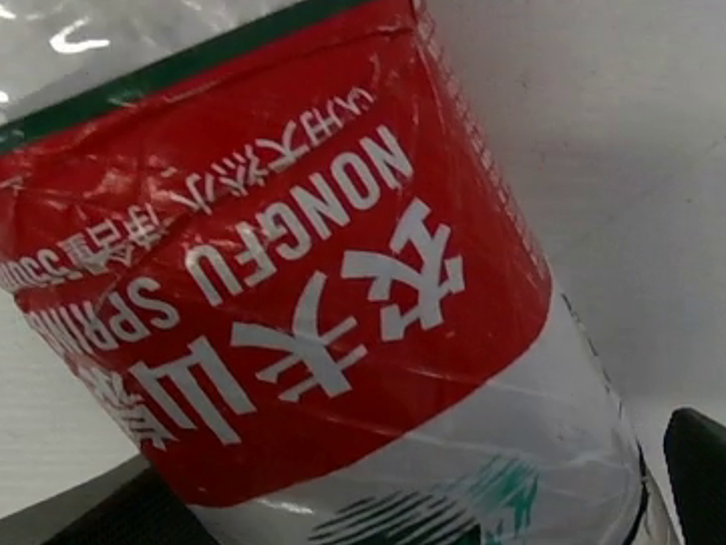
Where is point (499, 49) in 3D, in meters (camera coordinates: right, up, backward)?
(0.022, 0.036, -0.127)

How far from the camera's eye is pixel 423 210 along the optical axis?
0.081 metres

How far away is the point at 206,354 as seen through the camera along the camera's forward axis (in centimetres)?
8.0

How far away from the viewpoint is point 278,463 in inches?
3.36

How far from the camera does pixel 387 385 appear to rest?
0.271 ft

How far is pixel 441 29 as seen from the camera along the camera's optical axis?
0.416 feet

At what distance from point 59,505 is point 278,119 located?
5.8 cm

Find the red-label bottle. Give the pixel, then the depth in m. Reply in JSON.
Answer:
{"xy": [304, 322], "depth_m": 0.079}

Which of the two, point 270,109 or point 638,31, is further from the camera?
point 638,31

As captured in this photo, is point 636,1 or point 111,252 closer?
point 111,252

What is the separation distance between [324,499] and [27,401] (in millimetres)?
104

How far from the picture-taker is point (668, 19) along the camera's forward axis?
123 millimetres

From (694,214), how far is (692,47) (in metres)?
0.030

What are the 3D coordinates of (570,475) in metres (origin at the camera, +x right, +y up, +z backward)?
(0.025, -0.025, -0.093)

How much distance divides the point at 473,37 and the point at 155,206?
0.234 ft

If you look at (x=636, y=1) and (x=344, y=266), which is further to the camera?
(x=636, y=1)

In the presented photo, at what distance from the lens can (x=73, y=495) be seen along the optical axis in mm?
104

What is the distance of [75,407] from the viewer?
16.8cm
